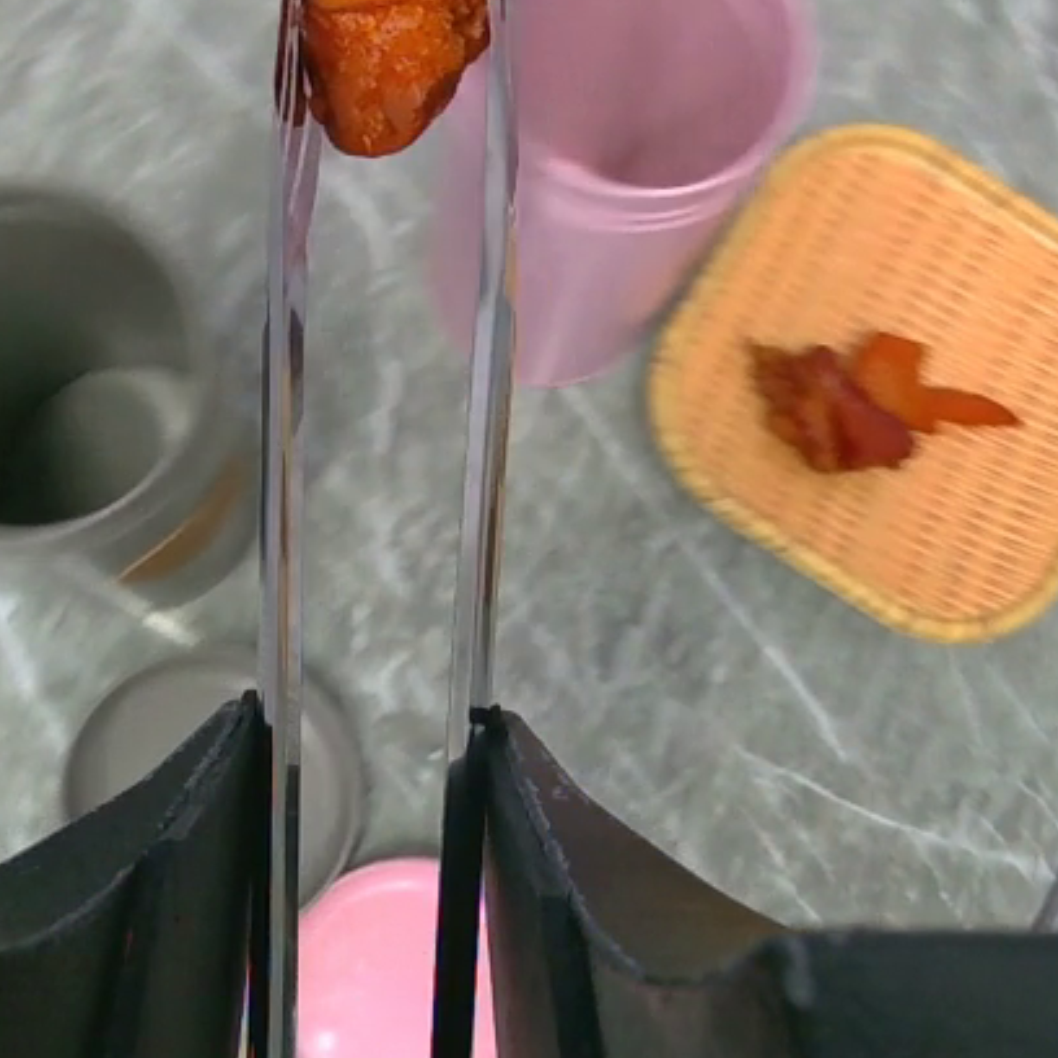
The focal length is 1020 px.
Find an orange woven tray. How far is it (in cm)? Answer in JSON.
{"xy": [875, 232], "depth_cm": 44.9}
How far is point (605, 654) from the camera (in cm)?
43.0
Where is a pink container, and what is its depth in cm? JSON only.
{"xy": [662, 89], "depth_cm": 37.2}
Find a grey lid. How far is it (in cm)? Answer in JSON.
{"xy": [143, 719], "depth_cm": 39.6}
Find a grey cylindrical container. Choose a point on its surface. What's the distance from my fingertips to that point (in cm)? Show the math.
Where the fingertips would meet: at (378, 729), depth ≈ 14.9 cm
Grey cylindrical container: at (16, 356), depth ≈ 36.3 cm
Ahead = object depth − fingertip depth = 36.3 − 14.9 = 21.4 cm
Right of the fingertips ≈ -13.9 cm
Down from the fingertips ≈ -10.8 cm
Total distance = √(ahead² + right² + down²) = √(21.4² + (-13.9)² + (-10.8)²) = 27.7 cm
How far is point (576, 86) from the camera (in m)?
0.38
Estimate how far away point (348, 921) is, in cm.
39.9
